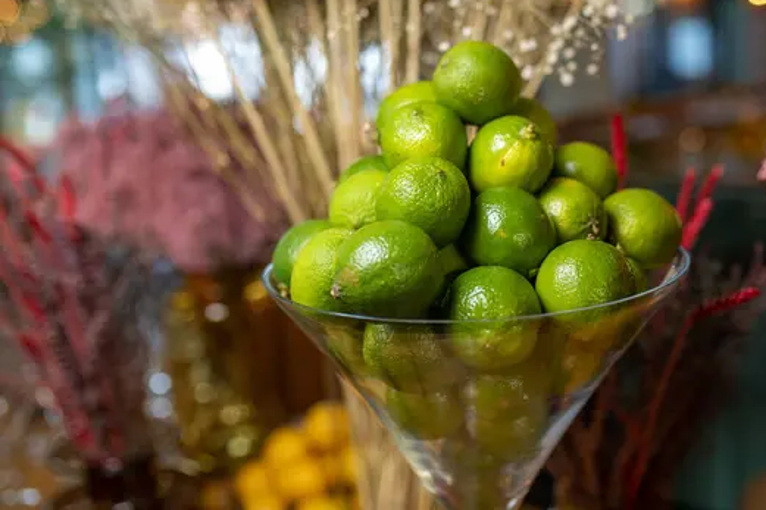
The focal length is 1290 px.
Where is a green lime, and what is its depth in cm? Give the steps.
Location: (387, 271)
Edges: (334, 278), (437, 265)
Apparent size = √((437 - 334)² + (278 - 265)²) = 104 px
Real size ≈ 5.8 cm
Depth = focal length · real size / apparent size = 1290 · 5.8 / 104 = 71.9 cm
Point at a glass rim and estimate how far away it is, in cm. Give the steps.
Location: (663, 285)
Edges: (275, 300), (687, 271)
Apparent size = √((687 - 275)² + (300 - 271)²) = 413 px
Real size ≈ 25.6 cm
Depth = focal length · real size / apparent size = 1290 · 25.6 / 413 = 80.0 cm
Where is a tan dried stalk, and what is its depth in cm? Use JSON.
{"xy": [287, 85], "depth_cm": 98.8}
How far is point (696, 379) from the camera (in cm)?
92.4
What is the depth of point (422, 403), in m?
0.76
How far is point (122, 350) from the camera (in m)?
1.10
